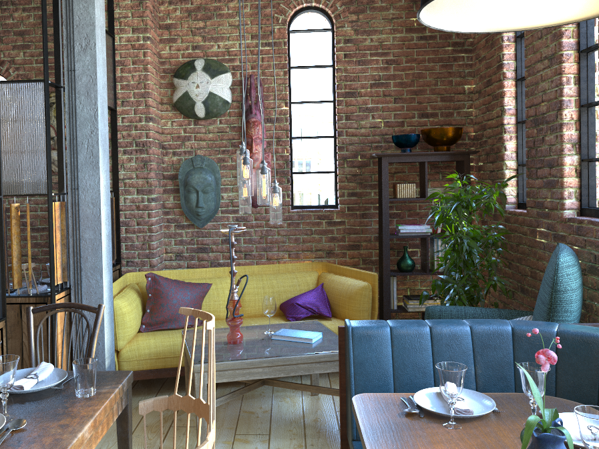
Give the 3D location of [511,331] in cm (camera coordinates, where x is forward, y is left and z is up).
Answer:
(261, -90, -45)

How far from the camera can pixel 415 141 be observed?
15.5ft

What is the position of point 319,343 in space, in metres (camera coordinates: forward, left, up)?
(3.51, -0.12, -0.70)

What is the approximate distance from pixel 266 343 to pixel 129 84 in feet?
8.14

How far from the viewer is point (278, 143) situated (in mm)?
5073

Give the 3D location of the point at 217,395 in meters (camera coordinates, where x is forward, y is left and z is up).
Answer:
(4.09, 0.57, -1.18)

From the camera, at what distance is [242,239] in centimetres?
514

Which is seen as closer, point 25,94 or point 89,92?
point 25,94

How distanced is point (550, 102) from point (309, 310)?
7.27ft

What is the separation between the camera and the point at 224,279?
15.7ft

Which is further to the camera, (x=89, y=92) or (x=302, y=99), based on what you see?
(x=302, y=99)

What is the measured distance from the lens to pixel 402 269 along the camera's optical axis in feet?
16.0

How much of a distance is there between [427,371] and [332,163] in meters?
2.90

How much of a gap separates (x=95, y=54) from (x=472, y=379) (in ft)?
9.11

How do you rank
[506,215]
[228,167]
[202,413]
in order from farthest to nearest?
[228,167]
[506,215]
[202,413]

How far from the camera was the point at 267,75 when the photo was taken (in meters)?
5.03

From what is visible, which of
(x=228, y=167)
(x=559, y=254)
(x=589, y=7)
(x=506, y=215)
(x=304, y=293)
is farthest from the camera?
(x=228, y=167)

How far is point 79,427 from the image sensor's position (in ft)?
5.80

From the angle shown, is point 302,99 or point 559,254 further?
point 302,99

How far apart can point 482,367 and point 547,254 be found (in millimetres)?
1439

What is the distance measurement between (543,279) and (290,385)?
1.52m

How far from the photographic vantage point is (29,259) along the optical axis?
333cm

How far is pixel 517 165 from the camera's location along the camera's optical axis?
4.43m
